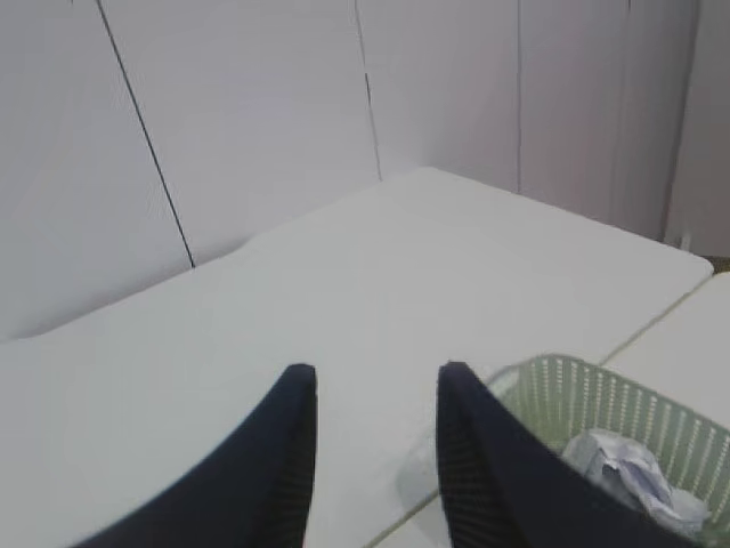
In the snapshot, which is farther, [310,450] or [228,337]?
[228,337]

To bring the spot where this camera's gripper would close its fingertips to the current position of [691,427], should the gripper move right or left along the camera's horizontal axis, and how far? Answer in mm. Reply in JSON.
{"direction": "right", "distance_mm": 249}

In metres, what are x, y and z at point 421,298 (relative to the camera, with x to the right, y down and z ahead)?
(0.076, 0.059, 0.768)

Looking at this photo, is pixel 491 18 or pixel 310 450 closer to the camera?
pixel 310 450

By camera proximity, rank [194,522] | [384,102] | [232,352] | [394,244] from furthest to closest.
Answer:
[384,102]
[394,244]
[232,352]
[194,522]

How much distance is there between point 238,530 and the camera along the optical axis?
0.064m

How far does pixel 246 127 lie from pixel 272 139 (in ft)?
0.168

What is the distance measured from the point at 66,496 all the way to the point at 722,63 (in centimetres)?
188.3

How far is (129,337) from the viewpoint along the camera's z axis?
785 millimetres

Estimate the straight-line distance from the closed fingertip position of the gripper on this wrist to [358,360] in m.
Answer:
0.564

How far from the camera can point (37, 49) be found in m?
0.732

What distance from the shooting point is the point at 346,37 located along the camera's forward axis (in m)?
0.992

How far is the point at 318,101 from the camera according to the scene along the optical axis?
1.001 m

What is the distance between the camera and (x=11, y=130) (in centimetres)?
74.8

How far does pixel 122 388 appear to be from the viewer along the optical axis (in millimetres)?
694

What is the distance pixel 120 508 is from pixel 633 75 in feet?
5.222

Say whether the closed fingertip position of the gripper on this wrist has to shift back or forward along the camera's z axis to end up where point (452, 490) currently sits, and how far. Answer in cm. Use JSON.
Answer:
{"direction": "back", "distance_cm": 1.8}

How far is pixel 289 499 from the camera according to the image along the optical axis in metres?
0.088

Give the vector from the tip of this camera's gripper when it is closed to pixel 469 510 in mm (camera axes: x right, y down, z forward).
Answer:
(14, 9, -31)

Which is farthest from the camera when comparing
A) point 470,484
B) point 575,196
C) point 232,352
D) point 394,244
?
point 575,196

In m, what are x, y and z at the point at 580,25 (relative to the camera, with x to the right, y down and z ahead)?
(0.514, -0.551, 1.359)

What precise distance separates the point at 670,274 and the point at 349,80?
0.619 metres

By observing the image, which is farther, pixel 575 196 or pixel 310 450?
pixel 575 196

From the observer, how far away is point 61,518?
0.542 m

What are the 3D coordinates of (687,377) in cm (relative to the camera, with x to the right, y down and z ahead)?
(33.2, 12.6, 58.6)

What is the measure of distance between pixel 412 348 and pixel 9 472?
459 millimetres

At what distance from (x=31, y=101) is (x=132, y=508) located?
0.539 m
